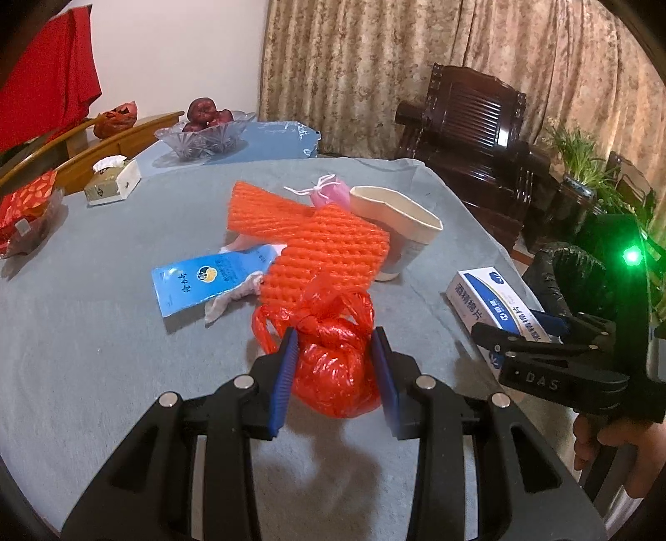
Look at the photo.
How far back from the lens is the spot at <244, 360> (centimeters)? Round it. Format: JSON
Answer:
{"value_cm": 18}
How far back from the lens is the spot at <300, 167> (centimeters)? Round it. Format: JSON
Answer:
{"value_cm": 42}
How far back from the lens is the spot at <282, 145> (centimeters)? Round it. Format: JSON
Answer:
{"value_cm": 61}
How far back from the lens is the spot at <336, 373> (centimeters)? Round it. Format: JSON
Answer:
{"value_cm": 11}
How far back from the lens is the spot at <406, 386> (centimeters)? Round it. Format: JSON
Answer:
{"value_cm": 8}
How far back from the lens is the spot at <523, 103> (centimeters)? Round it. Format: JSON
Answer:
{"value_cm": 108}
